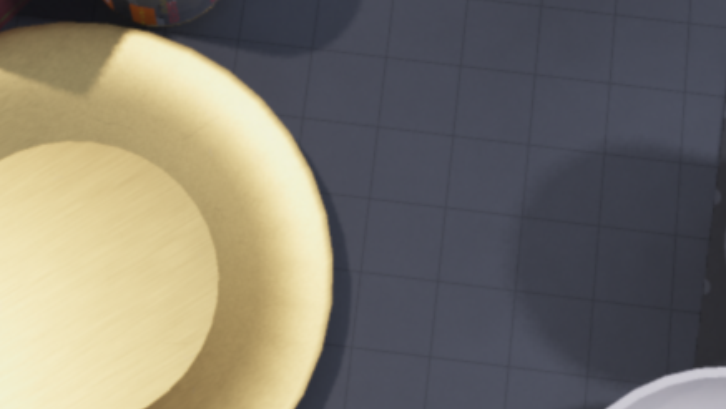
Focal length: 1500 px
Operator: Need depth of the plate seen at <62, 283> from the camera.
Robot: 0.53 meters.
Operator: Please verify whether the lens is less than 0.9 meters from pixel <263, 248>.
Robot: Yes.
Operator: What is the distance between the camera and pixel <44, 210>?
Robot: 0.53 meters.
Operator: Compute the norm of the vector from pixel <263, 248> to the plate seen at <62, 283>.
Robot: 0.07 meters.
